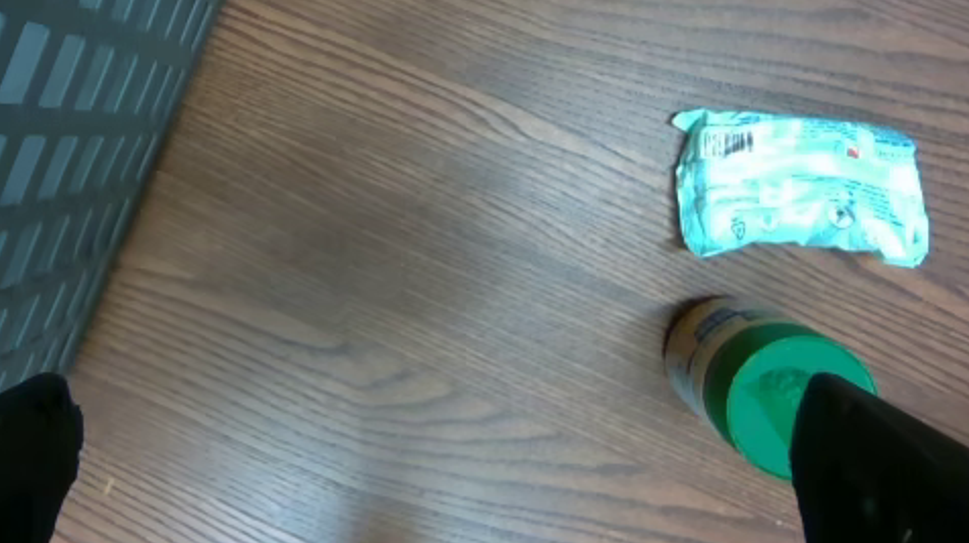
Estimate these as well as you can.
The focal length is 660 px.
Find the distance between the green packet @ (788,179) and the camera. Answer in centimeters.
33.8
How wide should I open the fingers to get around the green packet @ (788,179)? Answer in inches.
2.6
